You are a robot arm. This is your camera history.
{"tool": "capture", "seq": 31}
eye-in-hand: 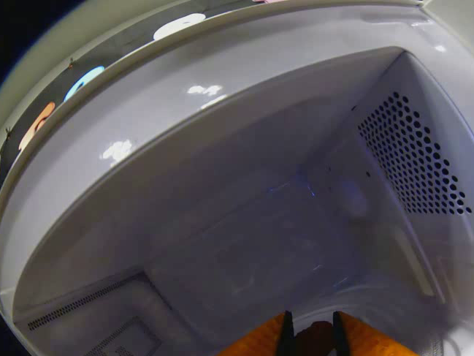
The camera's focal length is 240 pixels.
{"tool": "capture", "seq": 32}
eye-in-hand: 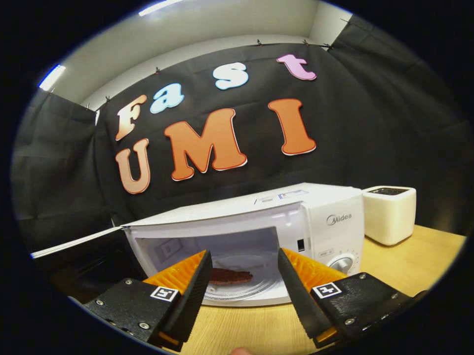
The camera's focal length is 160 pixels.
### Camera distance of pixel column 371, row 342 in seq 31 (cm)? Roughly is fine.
I'd estimate 6 cm.

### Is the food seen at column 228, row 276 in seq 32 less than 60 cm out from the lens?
yes

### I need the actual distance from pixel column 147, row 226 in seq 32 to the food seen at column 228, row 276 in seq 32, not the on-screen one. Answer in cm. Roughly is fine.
Around 22 cm, point to point.

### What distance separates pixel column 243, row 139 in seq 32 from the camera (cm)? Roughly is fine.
62 cm or so.

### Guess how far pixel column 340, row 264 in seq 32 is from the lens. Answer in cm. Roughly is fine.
14 cm from the camera.

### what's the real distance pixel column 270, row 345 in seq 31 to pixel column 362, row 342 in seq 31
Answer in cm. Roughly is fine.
~4 cm

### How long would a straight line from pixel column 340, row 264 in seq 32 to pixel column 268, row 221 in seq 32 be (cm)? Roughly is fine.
My estimate is 13 cm.

